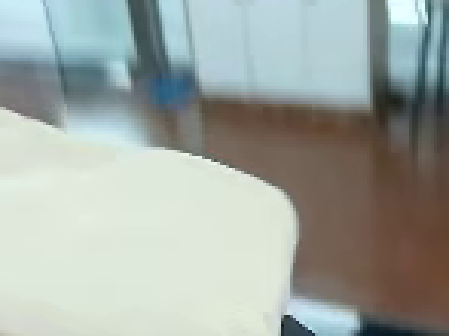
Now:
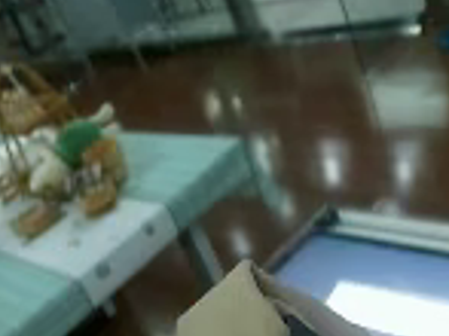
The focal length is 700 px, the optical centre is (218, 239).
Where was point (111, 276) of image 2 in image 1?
out of view
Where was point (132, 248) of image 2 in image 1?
out of view
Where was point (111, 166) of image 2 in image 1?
out of view
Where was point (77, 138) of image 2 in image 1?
out of view
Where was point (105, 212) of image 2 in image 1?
out of view
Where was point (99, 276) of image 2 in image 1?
out of view
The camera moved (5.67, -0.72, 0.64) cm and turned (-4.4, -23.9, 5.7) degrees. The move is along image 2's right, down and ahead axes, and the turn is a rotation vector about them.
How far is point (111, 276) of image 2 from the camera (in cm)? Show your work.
In image 1: out of view, so can't triangulate
Estimated depth ≈ 128.8 cm
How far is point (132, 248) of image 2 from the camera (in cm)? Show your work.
In image 1: out of view, so can't triangulate
Estimated depth ≈ 131.2 cm
